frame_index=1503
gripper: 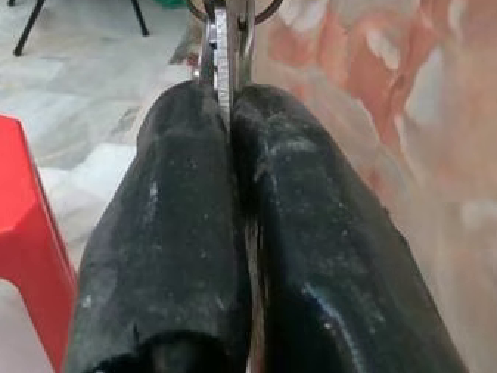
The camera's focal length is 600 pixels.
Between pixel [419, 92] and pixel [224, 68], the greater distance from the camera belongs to pixel [419, 92].
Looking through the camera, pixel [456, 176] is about 24.6 centimetres away.
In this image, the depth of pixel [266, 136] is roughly 7.5 centimetres.
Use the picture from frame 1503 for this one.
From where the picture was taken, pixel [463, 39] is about 22.6 centimetres away.
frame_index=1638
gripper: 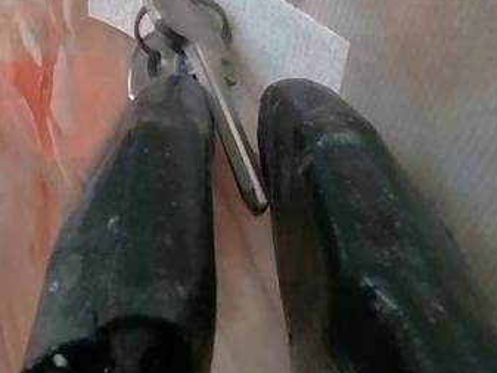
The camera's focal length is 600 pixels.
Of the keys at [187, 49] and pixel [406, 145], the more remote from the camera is the keys at [187, 49].
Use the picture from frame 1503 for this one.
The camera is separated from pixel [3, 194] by 68.8 centimetres.
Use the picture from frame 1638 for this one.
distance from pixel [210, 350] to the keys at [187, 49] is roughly 7.4 centimetres
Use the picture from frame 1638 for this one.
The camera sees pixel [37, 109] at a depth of 23.1 centimetres.
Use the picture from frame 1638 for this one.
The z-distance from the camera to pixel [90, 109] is 19.3 centimetres.
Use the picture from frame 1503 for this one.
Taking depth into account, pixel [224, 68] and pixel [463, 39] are 16.3 centimetres apart.
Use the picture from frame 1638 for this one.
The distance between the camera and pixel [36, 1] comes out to 20.1 centimetres.
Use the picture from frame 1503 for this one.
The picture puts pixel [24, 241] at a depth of 66.2 centimetres.
